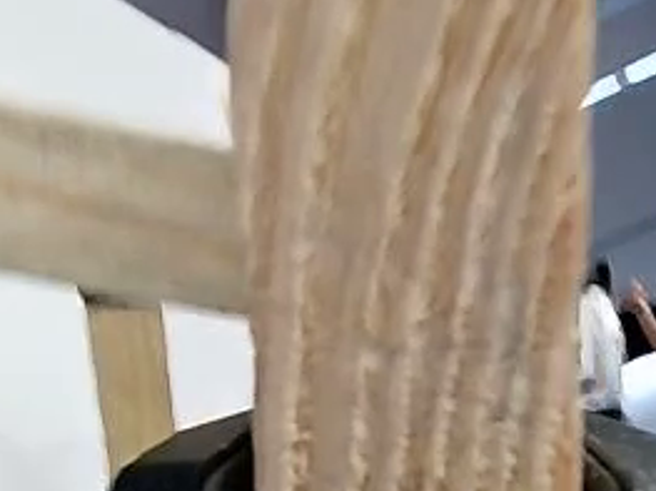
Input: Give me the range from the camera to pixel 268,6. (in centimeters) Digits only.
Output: 7.6
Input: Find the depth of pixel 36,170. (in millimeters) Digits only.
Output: 97
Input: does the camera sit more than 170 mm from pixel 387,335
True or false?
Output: false
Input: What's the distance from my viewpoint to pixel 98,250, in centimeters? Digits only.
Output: 9.5
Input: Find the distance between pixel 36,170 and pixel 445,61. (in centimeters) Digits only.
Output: 5.1
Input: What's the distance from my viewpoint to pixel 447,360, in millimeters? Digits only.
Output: 68
